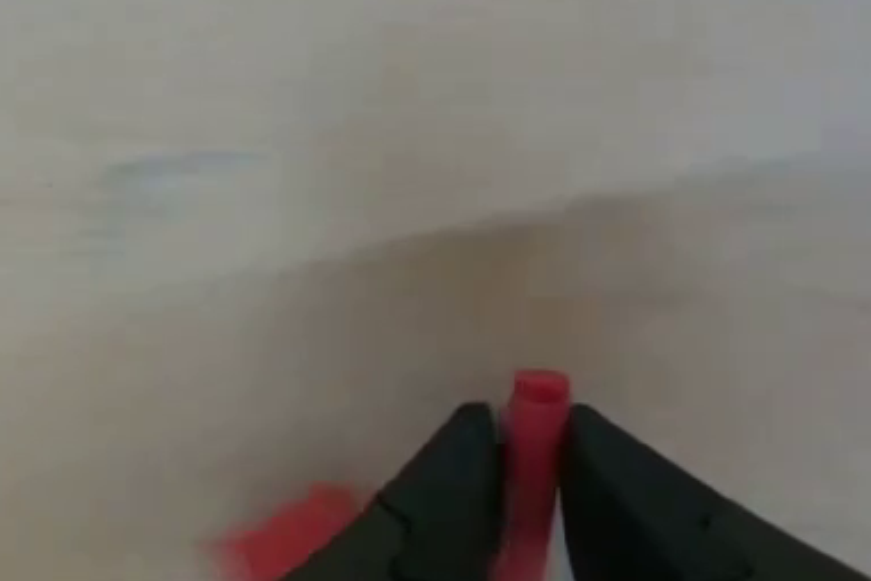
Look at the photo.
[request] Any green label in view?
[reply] No
